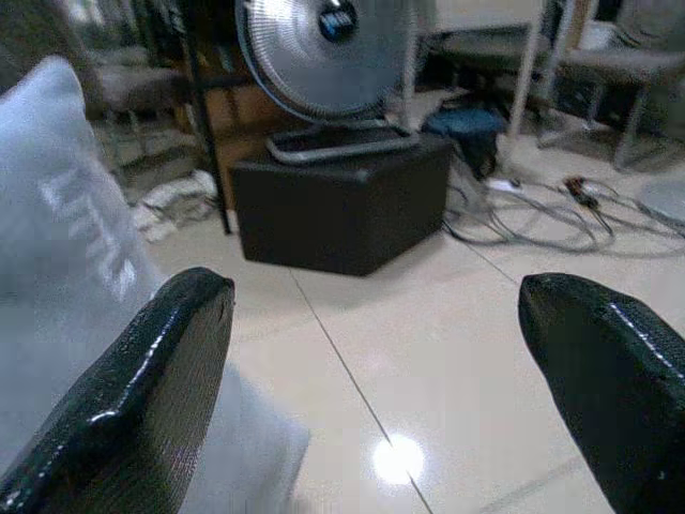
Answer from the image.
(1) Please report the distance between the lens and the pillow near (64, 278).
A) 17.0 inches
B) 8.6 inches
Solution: B)
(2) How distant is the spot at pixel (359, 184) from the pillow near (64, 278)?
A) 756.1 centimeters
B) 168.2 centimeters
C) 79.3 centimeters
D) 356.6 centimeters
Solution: C)
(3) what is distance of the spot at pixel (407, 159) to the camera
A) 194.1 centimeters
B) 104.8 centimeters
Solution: B)
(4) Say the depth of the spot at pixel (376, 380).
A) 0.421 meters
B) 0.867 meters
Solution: B)
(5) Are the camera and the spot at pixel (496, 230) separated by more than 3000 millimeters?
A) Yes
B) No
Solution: B)
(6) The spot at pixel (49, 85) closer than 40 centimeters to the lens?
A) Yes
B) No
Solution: A)
